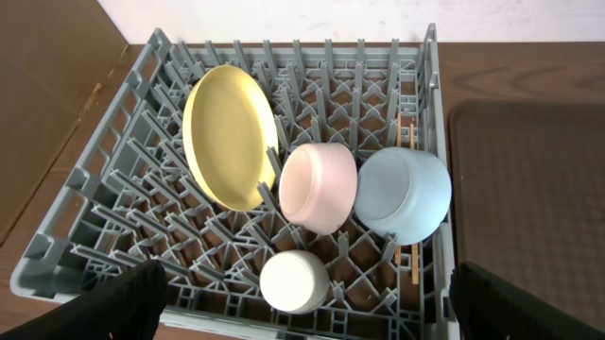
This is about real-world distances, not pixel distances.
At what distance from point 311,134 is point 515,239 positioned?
31.9 cm

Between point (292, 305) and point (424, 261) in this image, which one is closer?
point (292, 305)

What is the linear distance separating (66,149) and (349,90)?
543mm

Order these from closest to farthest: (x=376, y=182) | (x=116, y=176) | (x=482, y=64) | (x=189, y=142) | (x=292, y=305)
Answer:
(x=292, y=305)
(x=189, y=142)
(x=376, y=182)
(x=116, y=176)
(x=482, y=64)

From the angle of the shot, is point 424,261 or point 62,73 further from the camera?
point 62,73

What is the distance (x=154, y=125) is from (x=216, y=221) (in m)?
0.198

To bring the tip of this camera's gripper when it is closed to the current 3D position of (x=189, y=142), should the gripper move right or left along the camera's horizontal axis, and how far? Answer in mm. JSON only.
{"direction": "left", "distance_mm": 120}

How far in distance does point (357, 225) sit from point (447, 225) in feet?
0.406

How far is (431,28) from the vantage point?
46.7 centimetres

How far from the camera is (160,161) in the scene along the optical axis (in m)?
0.516

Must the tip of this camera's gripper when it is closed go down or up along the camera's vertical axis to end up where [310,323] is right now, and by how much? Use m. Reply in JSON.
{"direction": "down", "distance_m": 0.149}

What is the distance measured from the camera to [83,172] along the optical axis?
43.1 cm

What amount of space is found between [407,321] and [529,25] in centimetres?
53.7

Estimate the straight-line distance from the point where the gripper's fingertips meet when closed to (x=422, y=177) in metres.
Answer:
0.258

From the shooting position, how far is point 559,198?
1.344 feet

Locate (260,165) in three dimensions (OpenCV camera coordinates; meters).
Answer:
(-0.065, -0.007, 0.453)

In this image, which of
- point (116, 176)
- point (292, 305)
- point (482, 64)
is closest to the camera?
point (292, 305)

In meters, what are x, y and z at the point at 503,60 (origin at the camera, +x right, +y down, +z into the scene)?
(0.354, -0.196, 0.543)

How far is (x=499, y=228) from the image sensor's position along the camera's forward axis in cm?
40.1

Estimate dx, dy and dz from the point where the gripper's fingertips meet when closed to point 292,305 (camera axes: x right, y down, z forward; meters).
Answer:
(-0.011, 0.098, 0.203)

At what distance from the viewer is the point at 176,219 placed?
15.74 inches

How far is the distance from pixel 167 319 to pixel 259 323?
9.5 cm

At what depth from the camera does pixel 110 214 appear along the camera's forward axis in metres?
0.411

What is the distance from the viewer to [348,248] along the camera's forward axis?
36.8 centimetres

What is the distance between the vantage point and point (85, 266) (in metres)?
0.436

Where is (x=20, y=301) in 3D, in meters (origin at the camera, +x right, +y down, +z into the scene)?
(-0.414, 0.191, 0.443)
